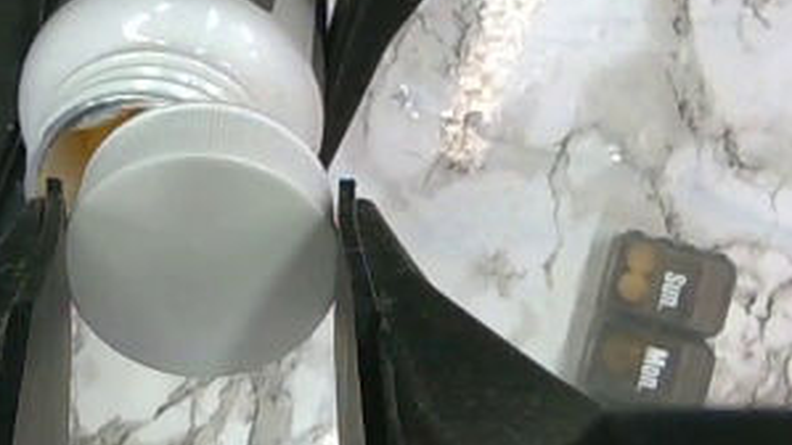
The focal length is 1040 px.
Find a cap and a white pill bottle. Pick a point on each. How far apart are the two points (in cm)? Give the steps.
Cap: pixel (205, 255), depth ≈ 14.2 cm
White pill bottle: pixel (176, 70), depth ≈ 15.5 cm
Gap in the image plane ≈ 2.6 cm
Depth gap = 15.5 - 14.2 = 1.3 cm
Straight-line distance = √(gap in the image plane² + depth gap²) = √(2.6² + 1.3²) = 2.9 cm
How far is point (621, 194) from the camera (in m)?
0.367
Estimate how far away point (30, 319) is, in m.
0.103
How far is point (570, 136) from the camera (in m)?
0.369
